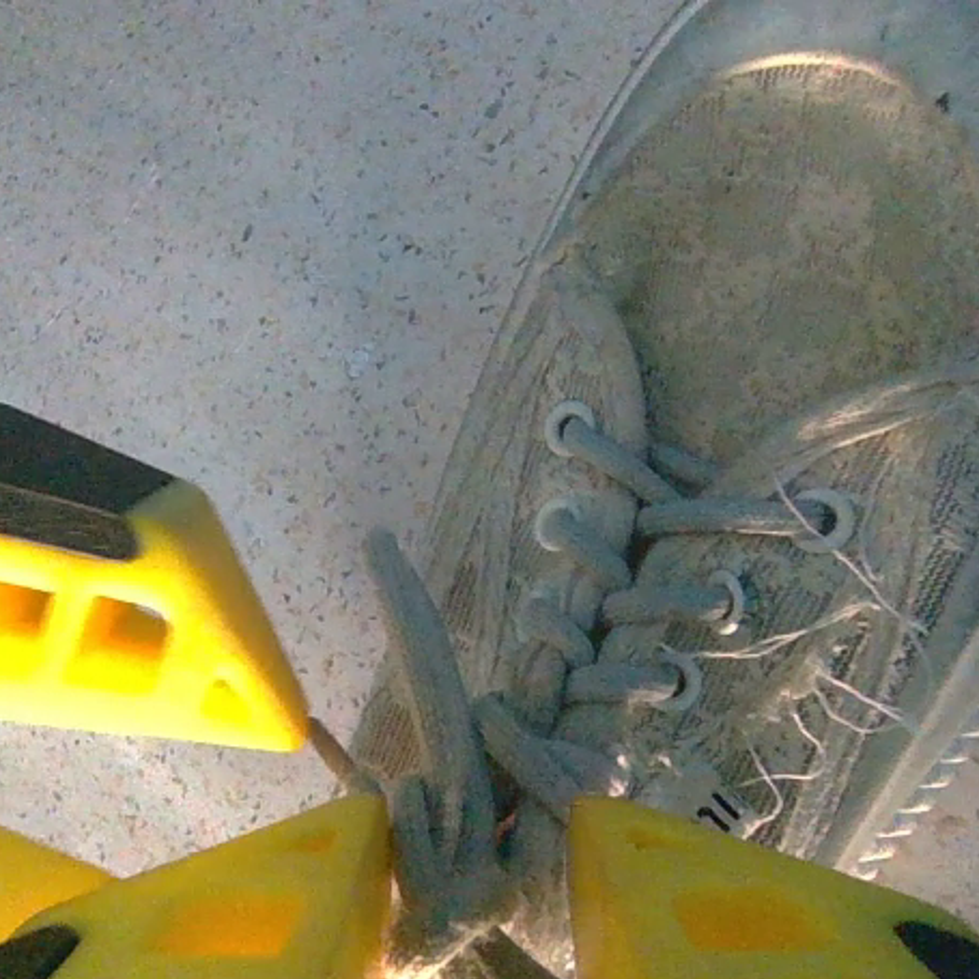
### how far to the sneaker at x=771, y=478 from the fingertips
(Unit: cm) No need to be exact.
approximately 6cm

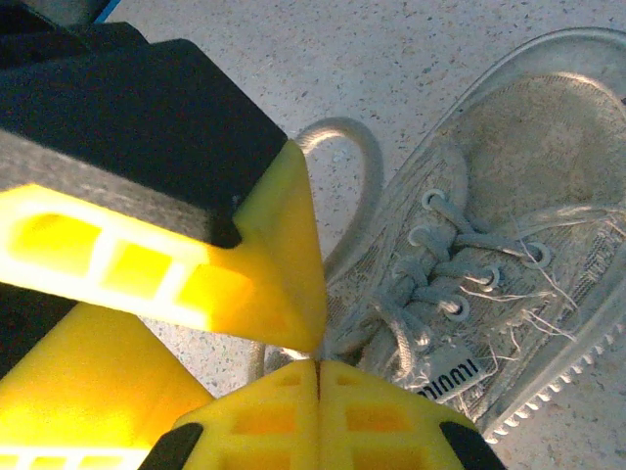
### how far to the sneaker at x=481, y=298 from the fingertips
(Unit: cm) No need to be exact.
approximately 6cm

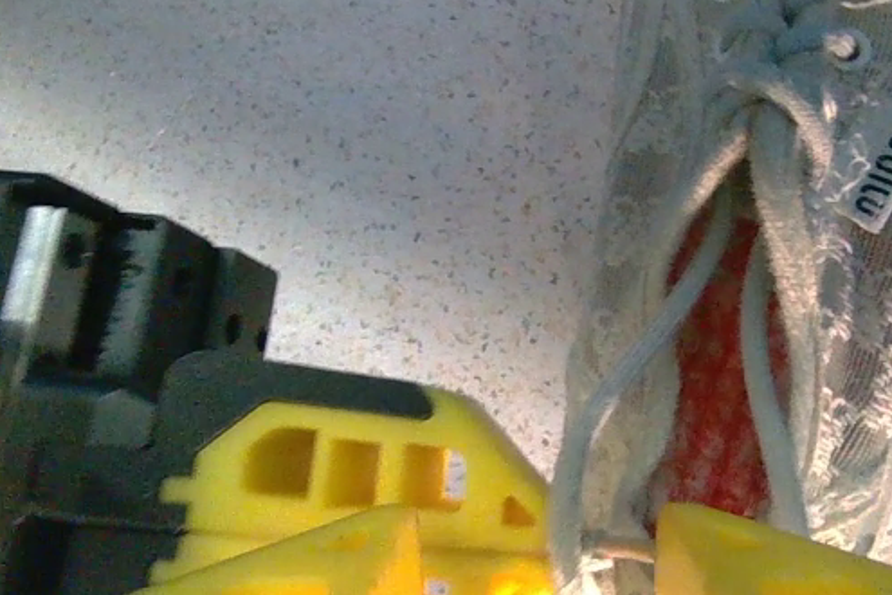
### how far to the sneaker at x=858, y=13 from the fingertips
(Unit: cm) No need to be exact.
approximately 11cm

